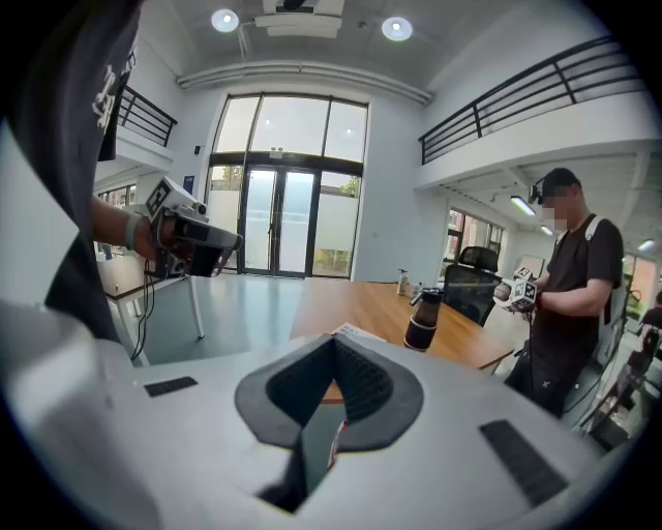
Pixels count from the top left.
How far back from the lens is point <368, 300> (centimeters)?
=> 95.5 centimeters
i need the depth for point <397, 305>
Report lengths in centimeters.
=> 90.5 centimeters
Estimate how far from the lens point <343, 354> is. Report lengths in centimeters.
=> 9.3 centimeters
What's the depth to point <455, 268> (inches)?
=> 46.9 inches
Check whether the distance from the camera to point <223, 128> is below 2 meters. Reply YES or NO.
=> NO
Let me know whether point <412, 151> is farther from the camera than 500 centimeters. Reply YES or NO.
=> NO
